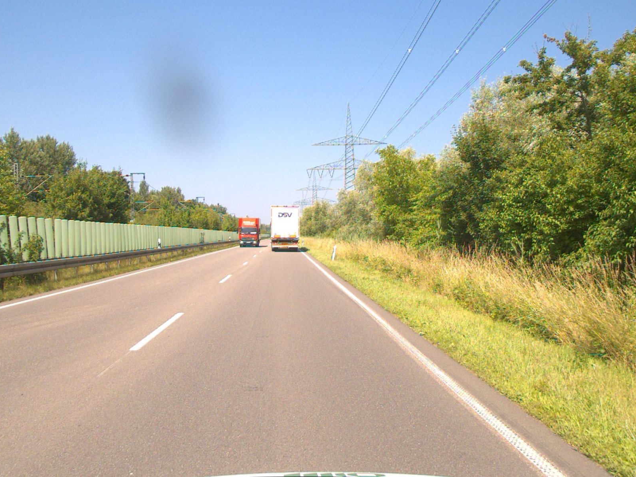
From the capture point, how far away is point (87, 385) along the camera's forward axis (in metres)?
6.48

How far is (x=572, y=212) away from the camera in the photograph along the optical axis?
1604 cm

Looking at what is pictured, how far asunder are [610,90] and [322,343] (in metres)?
9.06

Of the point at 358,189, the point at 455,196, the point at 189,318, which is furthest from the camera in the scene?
the point at 358,189

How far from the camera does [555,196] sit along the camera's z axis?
16.5 metres

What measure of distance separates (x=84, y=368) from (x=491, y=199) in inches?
713

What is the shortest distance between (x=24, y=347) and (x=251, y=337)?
10.4 ft

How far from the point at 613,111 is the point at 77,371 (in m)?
12.4

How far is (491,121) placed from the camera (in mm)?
26800

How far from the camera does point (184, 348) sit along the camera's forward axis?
8.63 m

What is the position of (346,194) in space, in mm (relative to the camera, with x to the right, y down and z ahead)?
(2786, -4105, 63848)

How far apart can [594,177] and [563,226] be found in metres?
1.37

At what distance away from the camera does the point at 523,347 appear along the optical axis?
28.7 ft

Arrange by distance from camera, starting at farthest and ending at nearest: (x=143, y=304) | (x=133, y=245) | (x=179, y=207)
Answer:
(x=179, y=207), (x=133, y=245), (x=143, y=304)

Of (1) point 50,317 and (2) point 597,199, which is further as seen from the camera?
(2) point 597,199

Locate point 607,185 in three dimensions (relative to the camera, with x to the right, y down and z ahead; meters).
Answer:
(6.03, -1.06, 13.53)

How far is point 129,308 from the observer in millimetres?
13263

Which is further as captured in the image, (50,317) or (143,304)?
(143,304)

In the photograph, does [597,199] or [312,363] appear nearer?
[312,363]

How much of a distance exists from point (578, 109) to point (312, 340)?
15.8m

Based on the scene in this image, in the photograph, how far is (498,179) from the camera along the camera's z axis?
19.6 m

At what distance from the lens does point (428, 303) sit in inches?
588

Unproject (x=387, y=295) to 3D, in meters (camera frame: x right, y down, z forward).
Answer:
(1.61, 1.27, 15.04)
